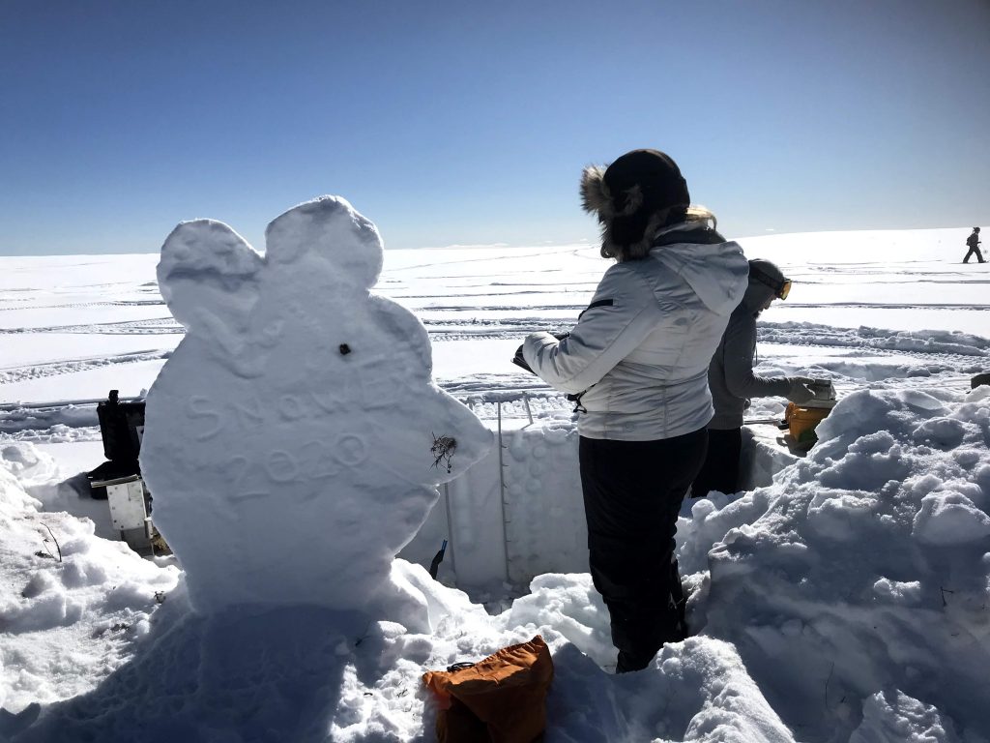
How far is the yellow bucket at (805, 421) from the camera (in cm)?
358.0
